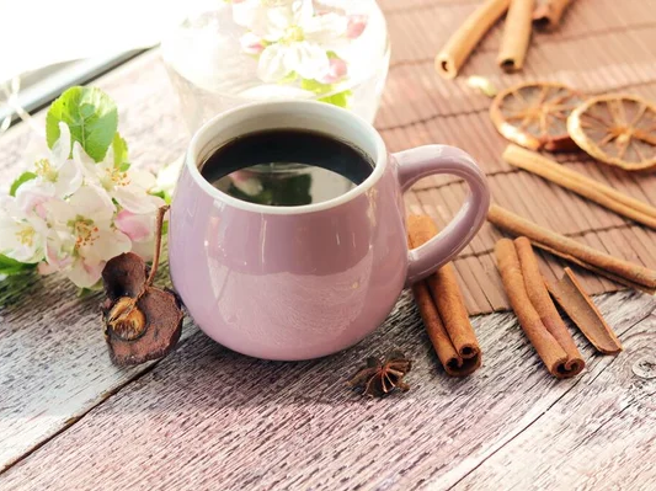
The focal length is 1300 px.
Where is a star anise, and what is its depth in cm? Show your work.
Pixel: (382, 375)
Endpoints: (346, 385), (410, 364)
Apparent size = √((410 - 346)² + (385 - 364)²) = 67 px
Real size ≈ 2.6 cm
Depth = focal length × real size / apparent size = 1300 × 2.6 / 67 = 50.4 cm
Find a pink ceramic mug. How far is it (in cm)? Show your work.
Pixel: (307, 244)
Endpoints: (174, 281), (486, 187)
Apparent size = √((486 - 174)² + (281 - 187)²) = 326 px
Real size ≈ 12.0 cm
Depth = focal length × real size / apparent size = 1300 × 12.0 / 326 = 47.9 cm
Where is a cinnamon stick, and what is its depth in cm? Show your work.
Pixel: (443, 309)
Endpoints: (415, 215), (464, 375)
Apparent size = √((464 - 415)² + (375 - 215)²) = 167 px
Real size ≈ 6.7 cm
Depth = focal length × real size / apparent size = 1300 × 6.7 / 167 = 52.2 cm
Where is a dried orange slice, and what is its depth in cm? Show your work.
Pixel: (536, 115)
Endpoints: (490, 113), (568, 116)
Apparent size = √((568 - 490)² + (116 - 113)²) = 78 px
Real size ≈ 3.8 cm
Depth = focal length × real size / apparent size = 1300 × 3.8 / 78 = 63.3 cm
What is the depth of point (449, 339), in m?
0.515
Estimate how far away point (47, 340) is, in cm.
52.8
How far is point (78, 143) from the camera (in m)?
0.515
